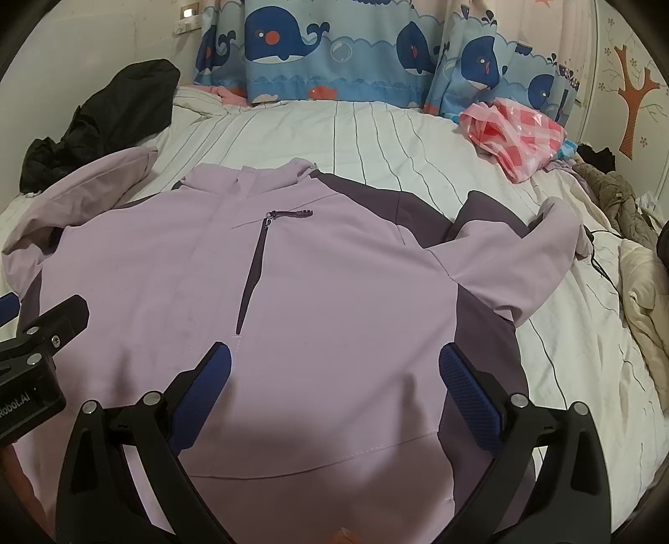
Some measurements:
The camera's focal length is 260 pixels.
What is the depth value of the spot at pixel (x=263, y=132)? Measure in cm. Approx. 54.3 centimetres
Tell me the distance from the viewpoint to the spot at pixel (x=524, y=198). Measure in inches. Approx. 17.4 inches
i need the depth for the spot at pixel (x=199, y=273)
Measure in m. Approx. 0.213 metres
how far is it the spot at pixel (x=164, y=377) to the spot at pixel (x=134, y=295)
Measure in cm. Approx. 8.5 centimetres
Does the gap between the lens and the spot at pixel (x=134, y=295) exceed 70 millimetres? Yes
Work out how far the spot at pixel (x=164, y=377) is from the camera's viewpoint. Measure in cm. Approx. 14.7 centimetres
